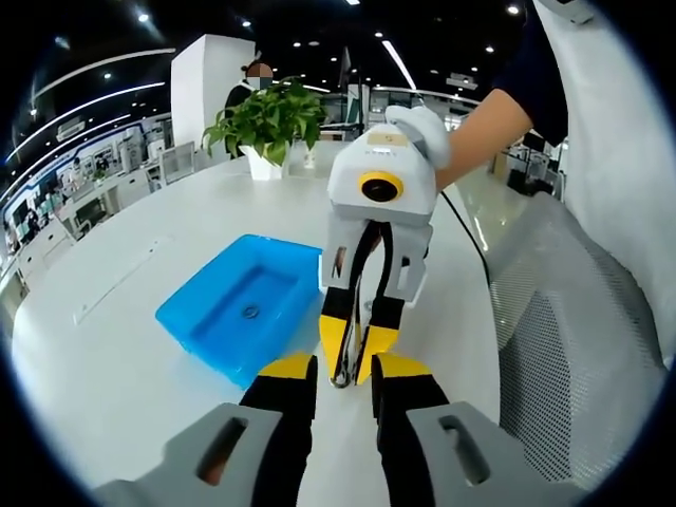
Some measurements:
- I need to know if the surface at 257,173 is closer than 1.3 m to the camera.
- yes
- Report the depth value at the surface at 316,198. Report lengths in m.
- 0.536 m
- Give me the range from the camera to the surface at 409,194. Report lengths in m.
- 0.135 m
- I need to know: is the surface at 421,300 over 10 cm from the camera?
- yes
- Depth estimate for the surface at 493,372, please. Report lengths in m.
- 0.168 m
